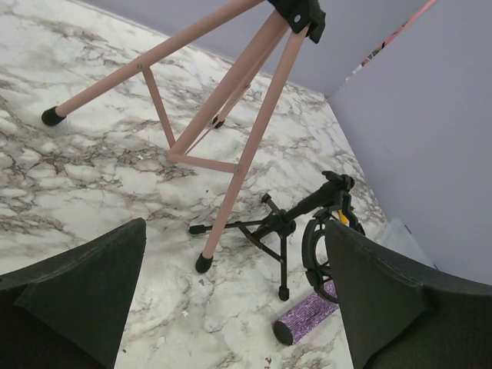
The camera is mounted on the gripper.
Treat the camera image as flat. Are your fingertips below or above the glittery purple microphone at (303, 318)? above
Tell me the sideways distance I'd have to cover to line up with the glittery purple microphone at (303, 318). 8.3 cm to the right
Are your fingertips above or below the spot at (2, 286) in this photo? above
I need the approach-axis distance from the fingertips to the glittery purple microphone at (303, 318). 4.8 cm
